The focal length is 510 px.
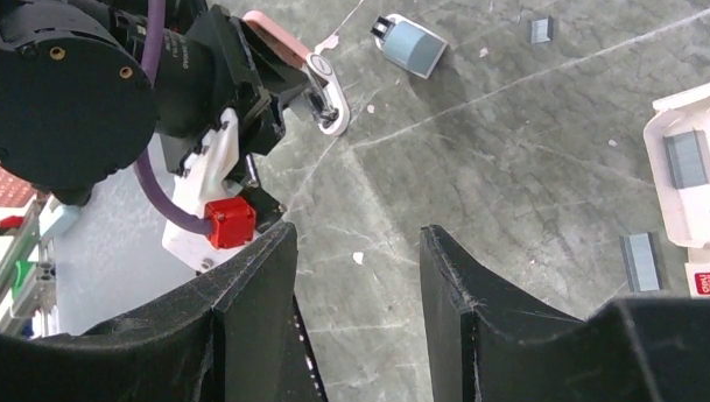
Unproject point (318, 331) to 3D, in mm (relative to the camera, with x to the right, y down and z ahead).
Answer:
(-26, 95, 377)

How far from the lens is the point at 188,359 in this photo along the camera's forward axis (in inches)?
2.64

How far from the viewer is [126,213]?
641mm

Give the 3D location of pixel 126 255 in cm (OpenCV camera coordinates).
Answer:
(-27.5, 6.5, 62.5)

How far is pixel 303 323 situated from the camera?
39.1 cm

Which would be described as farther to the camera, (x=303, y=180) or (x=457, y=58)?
(x=303, y=180)

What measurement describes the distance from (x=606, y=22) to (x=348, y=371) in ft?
0.88

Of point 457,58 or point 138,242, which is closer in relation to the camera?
point 457,58

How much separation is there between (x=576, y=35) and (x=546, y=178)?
0.08 m

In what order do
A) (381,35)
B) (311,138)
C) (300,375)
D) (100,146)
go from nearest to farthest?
(100,146)
(381,35)
(300,375)
(311,138)

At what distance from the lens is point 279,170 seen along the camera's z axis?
17.11 inches

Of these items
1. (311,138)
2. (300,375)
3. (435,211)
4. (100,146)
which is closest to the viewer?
(100,146)

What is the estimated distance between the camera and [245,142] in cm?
27.8

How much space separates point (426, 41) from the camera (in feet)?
0.89

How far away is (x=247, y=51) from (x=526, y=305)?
26.4 centimetres

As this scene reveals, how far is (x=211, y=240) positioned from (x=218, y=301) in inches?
5.67

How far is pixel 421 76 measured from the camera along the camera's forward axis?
1.029ft

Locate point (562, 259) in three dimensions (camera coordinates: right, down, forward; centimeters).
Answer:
(10.7, 3.0, 25.7)

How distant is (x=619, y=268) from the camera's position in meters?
0.24

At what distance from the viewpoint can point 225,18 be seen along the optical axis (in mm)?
300

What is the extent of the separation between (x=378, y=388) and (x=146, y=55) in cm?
24.0

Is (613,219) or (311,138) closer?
(613,219)

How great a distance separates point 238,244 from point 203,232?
16mm
